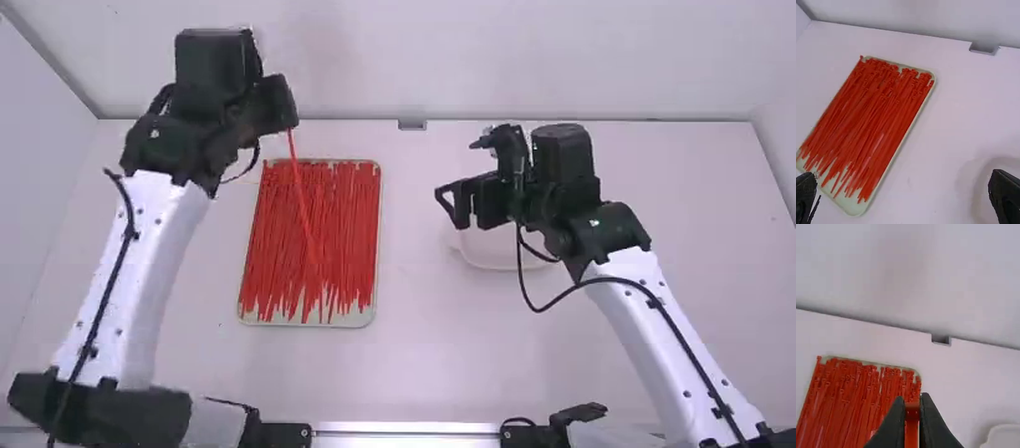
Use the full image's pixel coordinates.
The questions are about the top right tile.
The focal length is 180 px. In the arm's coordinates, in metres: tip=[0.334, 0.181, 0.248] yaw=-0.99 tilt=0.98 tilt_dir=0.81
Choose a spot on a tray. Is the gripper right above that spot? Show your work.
Tray: at (852, 210)
Going straight down, the gripper lands at: (954, 202)
Error right in the picture ≈ -0.212 m
Error up in the picture ≈ -0.013 m
Picture right, in the arm's axes = (cos(yaw), sin(yaw)) = (cos(-0.99), sin(-0.99)) = (0.549, -0.836)
Picture up, in the arm's axes = (-sin(yaw), cos(yaw)) = (0.836, 0.549)
Move = error right × picture right + error up × picture up = -0.212 × (0.549, -0.836) + (-0.013) × (0.836, 0.549) = (-0.127, 0.170) m
Target = tip + move = (0.334, 0.181) + (-0.127, 0.170) = (0.207, 0.351) m
Distance to move = √((-0.127)² + 0.170²) = 0.212 m
Lined up (within 0.02 m)? 0.212 ≥ 0.02, so no
